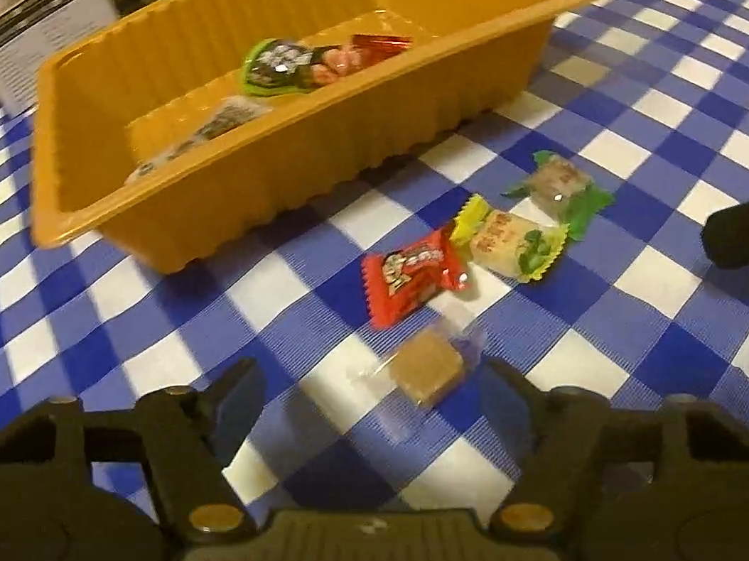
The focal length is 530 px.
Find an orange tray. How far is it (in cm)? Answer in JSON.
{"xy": [127, 94], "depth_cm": 32.0}
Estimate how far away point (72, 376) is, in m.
0.197
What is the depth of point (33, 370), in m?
0.201
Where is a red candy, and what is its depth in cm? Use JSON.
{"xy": [399, 279], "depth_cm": 19.0}
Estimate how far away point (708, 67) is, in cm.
27.5
